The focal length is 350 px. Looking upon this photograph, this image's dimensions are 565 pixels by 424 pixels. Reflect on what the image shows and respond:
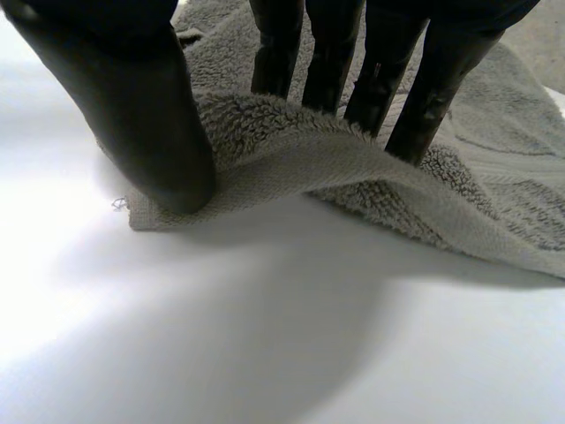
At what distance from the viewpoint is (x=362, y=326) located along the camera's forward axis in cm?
17.2

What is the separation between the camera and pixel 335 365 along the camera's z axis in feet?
0.518

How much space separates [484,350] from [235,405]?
0.125 metres

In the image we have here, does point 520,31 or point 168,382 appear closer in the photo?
point 168,382

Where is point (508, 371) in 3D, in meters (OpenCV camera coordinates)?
(0.112, 0.079, 0.168)

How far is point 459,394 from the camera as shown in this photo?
0.517ft

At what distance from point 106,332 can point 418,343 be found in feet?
0.481

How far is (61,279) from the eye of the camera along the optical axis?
6.50 inches

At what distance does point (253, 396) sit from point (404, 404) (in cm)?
6.6

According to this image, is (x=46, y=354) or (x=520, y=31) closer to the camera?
(x=46, y=354)

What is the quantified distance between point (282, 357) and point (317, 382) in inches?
0.73

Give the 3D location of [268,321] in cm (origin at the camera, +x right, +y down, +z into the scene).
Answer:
(-0.5, 5.3, 16.6)

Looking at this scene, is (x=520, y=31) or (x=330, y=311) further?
(x=520, y=31)

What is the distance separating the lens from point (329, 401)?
0.486 ft

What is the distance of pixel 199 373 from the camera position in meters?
0.148

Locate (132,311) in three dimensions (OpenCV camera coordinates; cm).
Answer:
(-6.8, 4.7, 16.0)

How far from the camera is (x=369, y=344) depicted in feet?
0.547

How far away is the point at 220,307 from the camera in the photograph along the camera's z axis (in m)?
0.167

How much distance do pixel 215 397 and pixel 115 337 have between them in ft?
0.169

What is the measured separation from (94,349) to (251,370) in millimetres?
68

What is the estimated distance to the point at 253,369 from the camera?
0.152m
